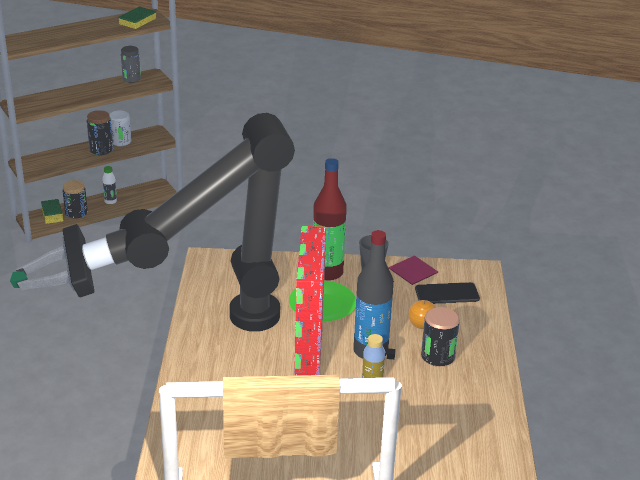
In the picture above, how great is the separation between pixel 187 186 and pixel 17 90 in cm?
292.5

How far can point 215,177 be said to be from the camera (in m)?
2.335

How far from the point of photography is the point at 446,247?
4114mm

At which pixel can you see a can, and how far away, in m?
(440,336), 2.427 m

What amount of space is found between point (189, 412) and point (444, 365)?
55.3cm

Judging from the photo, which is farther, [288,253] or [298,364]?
[288,253]

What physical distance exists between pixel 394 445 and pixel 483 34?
358.8 centimetres

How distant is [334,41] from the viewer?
18.222 ft

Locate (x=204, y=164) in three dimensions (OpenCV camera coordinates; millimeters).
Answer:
(-454, -297, 4549)

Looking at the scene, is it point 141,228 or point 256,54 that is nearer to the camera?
point 141,228

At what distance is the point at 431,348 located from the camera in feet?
8.046

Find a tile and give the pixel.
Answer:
[413, 270]

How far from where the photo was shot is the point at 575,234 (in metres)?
4.209

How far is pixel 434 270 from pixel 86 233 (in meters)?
1.751

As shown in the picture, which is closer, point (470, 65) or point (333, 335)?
point (333, 335)

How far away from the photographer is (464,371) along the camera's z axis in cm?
246.7

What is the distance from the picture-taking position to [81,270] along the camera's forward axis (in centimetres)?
231.5

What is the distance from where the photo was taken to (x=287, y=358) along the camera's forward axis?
2486mm

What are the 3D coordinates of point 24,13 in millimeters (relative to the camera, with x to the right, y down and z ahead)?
(-1463, -1121, 5724)
